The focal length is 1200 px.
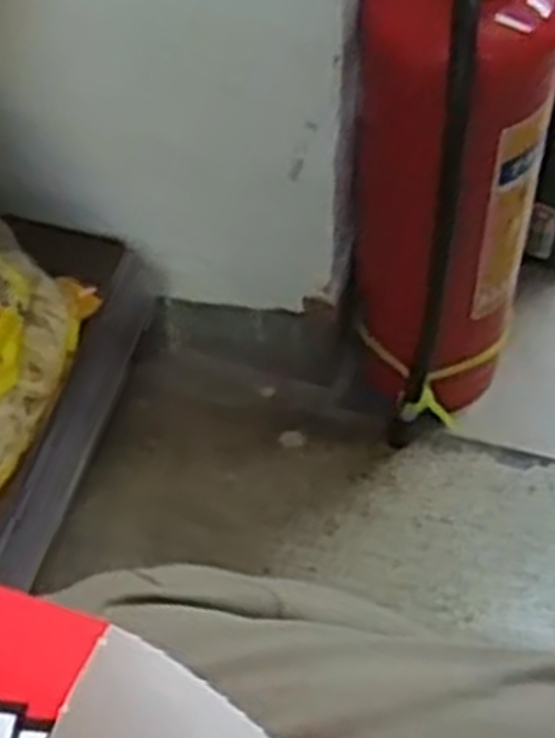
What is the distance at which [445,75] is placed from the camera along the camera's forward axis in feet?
2.521

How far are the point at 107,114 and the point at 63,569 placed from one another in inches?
15.97

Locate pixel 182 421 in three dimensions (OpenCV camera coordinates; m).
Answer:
(-0.086, 0.048, 1.087)

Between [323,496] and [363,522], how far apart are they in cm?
4.2

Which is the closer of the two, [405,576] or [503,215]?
[503,215]

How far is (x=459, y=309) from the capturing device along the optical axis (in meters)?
0.952

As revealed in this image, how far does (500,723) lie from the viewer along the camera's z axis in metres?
0.429

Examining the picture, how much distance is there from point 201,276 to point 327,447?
0.623 feet

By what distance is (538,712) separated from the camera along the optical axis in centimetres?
43.5

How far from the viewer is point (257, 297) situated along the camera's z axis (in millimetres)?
1029

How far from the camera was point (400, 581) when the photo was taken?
0.981 m

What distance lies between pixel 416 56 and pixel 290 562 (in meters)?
0.422

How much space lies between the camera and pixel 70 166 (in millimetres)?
962

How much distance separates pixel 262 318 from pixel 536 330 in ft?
0.909

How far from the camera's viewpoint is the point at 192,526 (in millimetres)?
1040

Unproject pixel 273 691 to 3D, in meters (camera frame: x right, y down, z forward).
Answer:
(-0.002, 0.118, 0.431)

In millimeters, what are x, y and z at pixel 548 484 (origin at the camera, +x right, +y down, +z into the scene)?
(232, 99, 1019)

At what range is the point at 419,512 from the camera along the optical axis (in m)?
1.020

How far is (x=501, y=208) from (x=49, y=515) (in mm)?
502

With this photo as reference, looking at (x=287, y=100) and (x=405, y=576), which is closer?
(x=287, y=100)

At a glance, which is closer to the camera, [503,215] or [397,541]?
[503,215]
